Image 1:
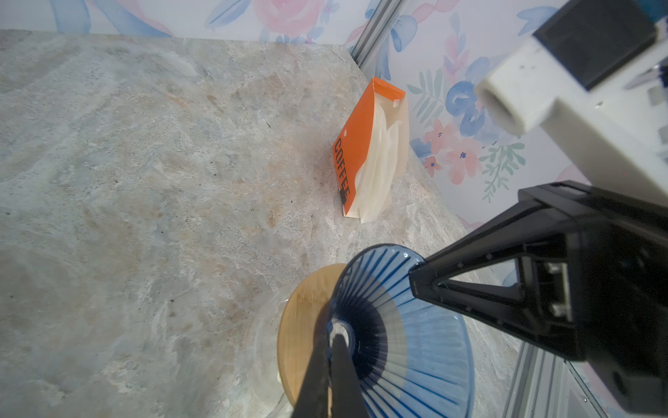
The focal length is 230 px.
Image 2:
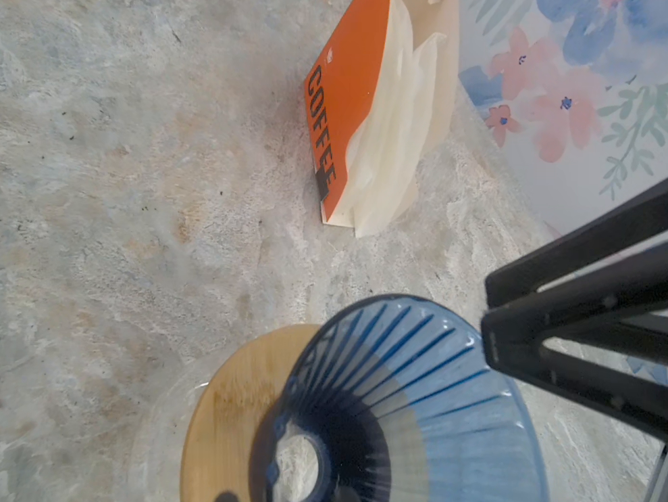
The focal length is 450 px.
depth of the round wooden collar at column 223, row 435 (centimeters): 15.0
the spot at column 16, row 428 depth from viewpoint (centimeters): 21.1
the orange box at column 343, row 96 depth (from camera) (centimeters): 33.1
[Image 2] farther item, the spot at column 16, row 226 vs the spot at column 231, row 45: spot at column 231, row 45
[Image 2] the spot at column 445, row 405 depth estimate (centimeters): 16.0
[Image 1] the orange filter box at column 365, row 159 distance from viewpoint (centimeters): 30.4
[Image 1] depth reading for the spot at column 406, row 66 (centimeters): 54.1
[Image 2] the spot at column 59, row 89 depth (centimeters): 27.3
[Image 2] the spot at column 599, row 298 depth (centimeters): 11.7
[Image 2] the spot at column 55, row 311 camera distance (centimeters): 23.6
